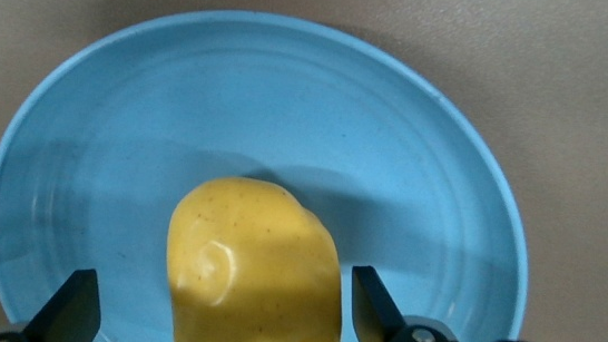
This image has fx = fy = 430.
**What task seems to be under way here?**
Picking up or placing an item

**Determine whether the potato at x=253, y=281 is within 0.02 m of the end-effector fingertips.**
nope

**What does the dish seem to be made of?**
It seems to be made of plastic.

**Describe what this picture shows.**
A shiny yellow, lumpy object that looks like a potato sits on a round blue plate, with dark gripper fingers on either side of it.

